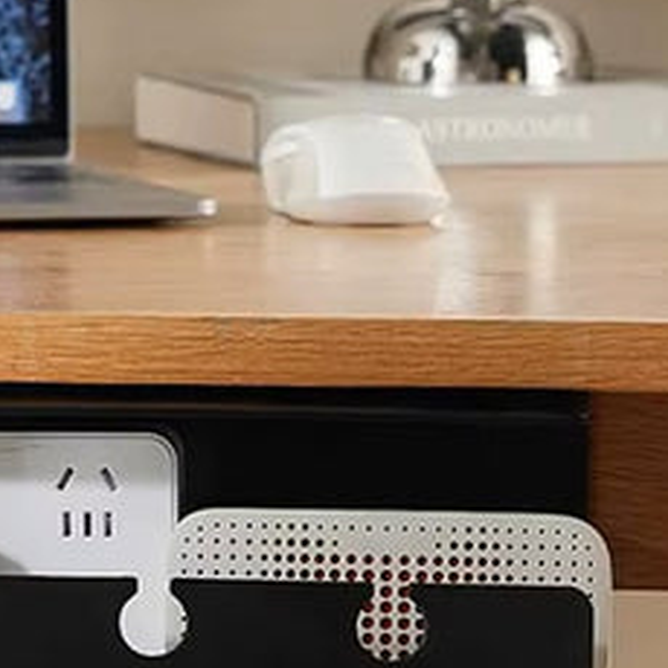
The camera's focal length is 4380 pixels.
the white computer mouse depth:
1.65 m
